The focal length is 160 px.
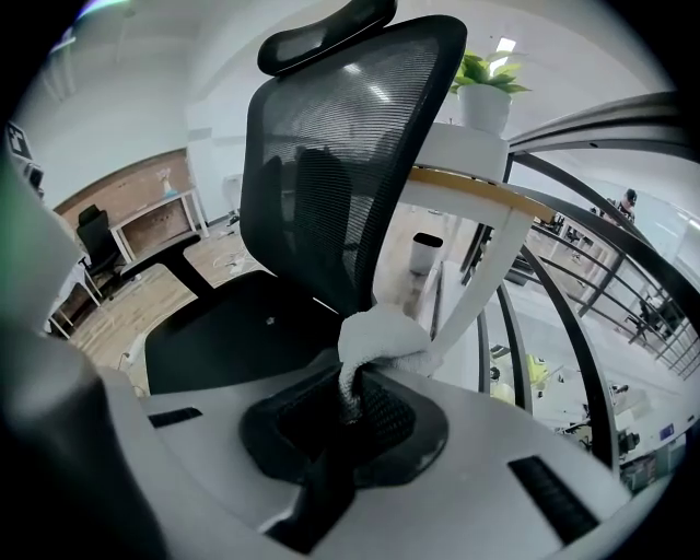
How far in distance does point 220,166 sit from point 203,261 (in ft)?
6.67

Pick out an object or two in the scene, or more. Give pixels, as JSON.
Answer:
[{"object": "bunched white cloth", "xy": [376, 337]}]

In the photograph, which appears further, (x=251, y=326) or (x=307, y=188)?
(x=251, y=326)

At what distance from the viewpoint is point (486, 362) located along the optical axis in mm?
430

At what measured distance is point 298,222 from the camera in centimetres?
28.7

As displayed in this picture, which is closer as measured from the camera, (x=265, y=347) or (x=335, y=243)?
(x=335, y=243)

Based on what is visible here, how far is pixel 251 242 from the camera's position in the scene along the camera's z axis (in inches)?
16.57

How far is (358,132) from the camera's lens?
0.18 m

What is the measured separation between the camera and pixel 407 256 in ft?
4.89

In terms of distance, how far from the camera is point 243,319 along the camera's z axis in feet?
1.17

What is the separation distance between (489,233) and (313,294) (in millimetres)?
953

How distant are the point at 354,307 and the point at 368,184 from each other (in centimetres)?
18.8

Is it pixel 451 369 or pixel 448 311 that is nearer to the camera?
pixel 451 369

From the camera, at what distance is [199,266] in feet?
4.39

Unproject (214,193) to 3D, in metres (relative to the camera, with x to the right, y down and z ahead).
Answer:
(-2.363, -1.540, 2.169)

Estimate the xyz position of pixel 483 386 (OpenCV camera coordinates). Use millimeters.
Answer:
(400, 317, 367)

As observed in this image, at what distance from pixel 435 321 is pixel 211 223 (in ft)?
11.47

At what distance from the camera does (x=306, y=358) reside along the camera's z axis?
30.2 centimetres
